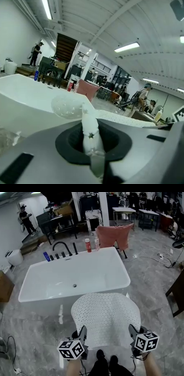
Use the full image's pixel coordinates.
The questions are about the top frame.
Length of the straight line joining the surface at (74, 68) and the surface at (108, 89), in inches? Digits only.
95.7
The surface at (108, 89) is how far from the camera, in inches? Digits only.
154.5
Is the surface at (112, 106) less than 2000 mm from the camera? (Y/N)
N
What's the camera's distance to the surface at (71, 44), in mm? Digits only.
3084
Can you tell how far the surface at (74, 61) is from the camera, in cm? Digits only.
373.4
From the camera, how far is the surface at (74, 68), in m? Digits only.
3.114
